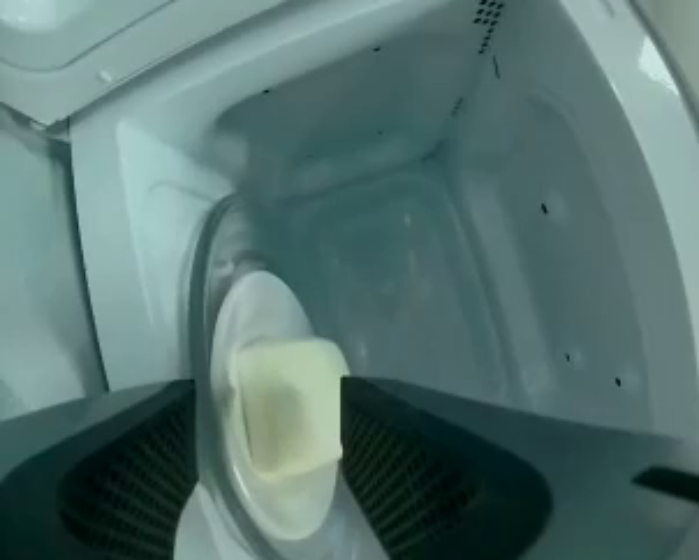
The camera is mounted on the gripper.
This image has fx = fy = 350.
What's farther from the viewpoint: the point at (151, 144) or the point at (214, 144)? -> The point at (214, 144).
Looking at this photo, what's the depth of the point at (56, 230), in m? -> 0.120 m.
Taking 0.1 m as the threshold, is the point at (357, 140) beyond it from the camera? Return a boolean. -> True
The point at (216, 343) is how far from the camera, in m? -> 0.133 m.
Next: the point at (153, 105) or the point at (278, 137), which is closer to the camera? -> The point at (153, 105).
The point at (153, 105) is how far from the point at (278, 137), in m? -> 0.105 m.
